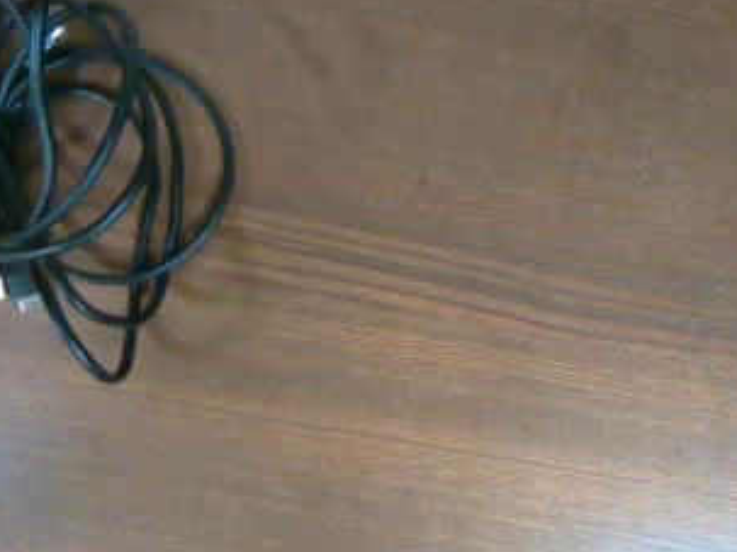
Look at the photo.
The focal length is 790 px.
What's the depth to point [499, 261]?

41.3cm.

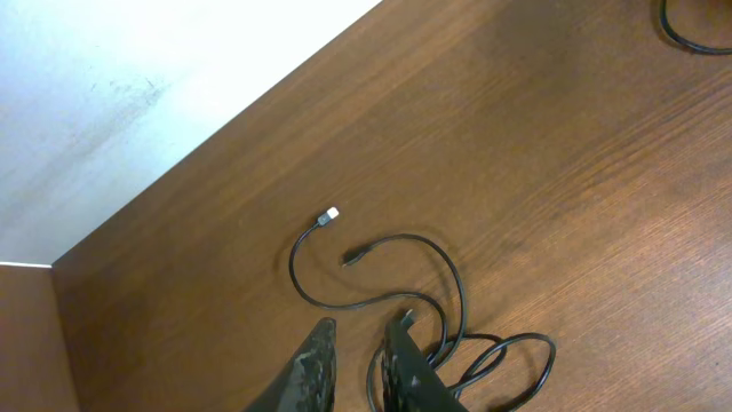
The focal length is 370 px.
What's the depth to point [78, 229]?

63.9cm.

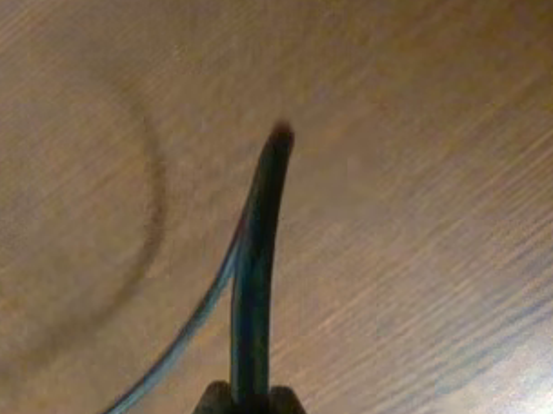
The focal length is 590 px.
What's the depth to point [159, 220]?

28.6cm.

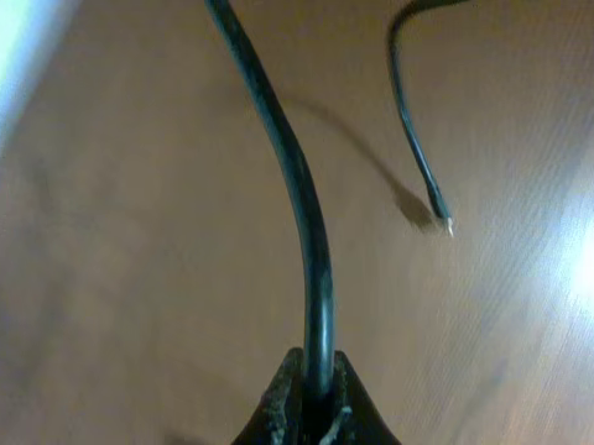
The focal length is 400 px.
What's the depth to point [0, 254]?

32.1cm.

